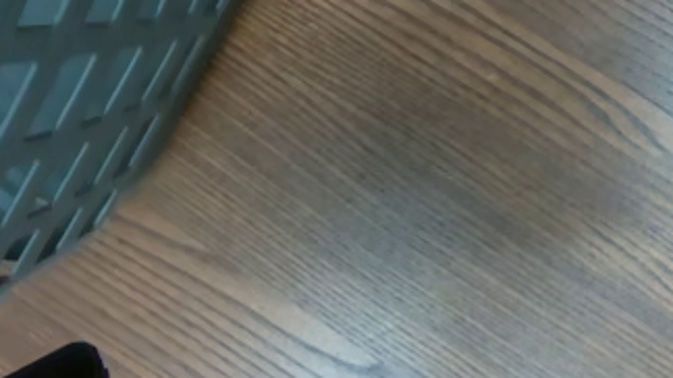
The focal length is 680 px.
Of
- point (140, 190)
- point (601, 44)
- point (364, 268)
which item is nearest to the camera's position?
point (601, 44)

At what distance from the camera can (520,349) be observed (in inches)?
11.48

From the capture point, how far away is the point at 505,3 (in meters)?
0.261

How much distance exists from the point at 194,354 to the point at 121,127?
0.127 m

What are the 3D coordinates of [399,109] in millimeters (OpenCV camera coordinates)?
(27, -34, 285)

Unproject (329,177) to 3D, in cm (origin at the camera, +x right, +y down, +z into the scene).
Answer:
(-0.2, -0.5, 30.3)

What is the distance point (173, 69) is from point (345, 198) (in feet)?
0.292

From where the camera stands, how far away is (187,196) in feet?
1.079

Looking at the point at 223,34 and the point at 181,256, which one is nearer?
the point at 223,34

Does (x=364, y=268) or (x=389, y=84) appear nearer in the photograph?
(x=389, y=84)

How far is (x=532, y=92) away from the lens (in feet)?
0.870

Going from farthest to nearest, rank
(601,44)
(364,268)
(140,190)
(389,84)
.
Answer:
(140,190), (364,268), (389,84), (601,44)

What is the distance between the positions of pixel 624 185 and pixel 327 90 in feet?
0.432

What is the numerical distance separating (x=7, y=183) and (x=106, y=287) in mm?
131

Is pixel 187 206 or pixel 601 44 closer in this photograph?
pixel 601 44

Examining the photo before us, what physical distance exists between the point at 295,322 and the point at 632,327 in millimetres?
151

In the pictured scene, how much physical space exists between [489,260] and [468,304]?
0.074 feet

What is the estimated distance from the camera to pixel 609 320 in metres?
0.275

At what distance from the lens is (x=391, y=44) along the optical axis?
28.0 cm

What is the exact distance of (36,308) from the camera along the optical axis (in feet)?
1.223

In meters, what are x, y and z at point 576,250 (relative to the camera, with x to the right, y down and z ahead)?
(0.101, 0.026, 0.274)

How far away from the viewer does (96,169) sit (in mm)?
282

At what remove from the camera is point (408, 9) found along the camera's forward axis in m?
0.275
